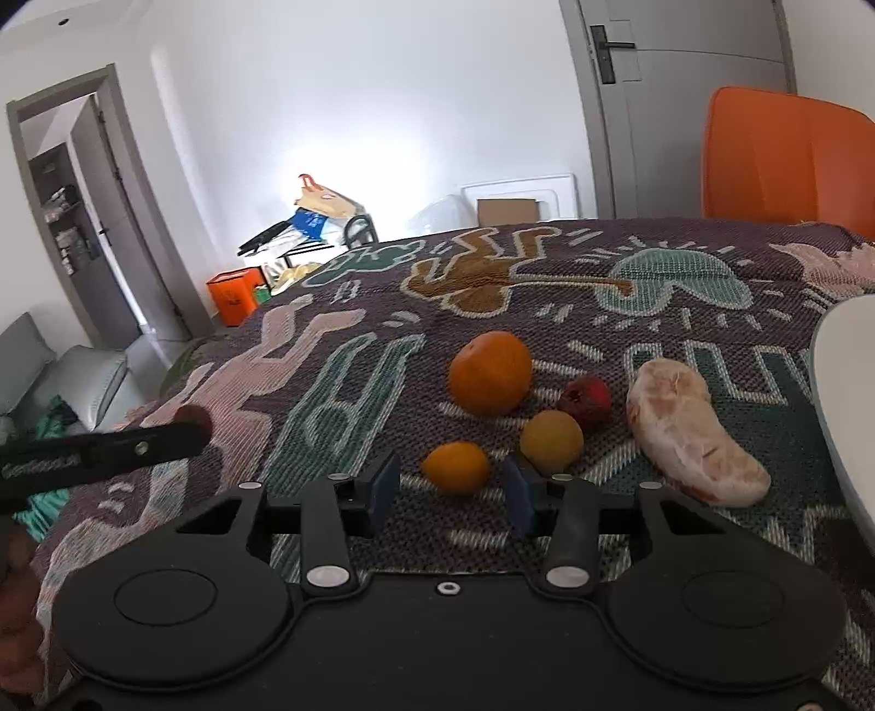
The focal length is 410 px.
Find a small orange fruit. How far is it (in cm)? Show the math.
Position in the image: (490, 373)
Edges: (460, 406), (523, 343)
Span in the image = sqrt((523 - 460)**2 + (406 - 343)**2) = 89 px
Physical span ~ 4.2 cm
Distance = focal length * physical span / span in the image = 410 * 4.2 / 89 = 19.3 cm
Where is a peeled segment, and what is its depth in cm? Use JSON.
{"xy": [676, 425], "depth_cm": 14.4}
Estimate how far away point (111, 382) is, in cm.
105.8
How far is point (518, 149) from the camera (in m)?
1.409
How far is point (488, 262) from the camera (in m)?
0.340
